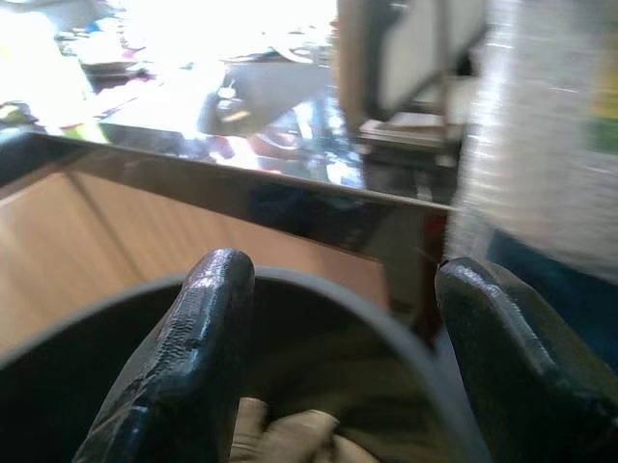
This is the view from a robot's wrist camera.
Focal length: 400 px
(1) What depth would a depth sensor at the camera report for the spot at (86, 258) in centimeters?
Solution: 111.0
(2) What depth would a depth sensor at the camera report for the spot at (167, 196) in centimeters?
Solution: 80.9
(3) What depth would a depth sensor at the camera report for the pale cloth at pixel (281, 435) in centimeters?
Solution: 28.8
(4) What depth would a depth sensor at the camera report for the spot at (598, 179) in centimeters?
Solution: 16.4
(5) What depth would a depth sensor at the camera report for the spot at (555, 32) in centimeters?
Solution: 14.3
(6) What depth would a depth sensor at the camera report for the spot at (65, 197) in centimeters?
Solution: 108.1
(7) the spot at (409, 27) vs the spot at (49, 292), which is further away
Solution: spot at (49, 292)
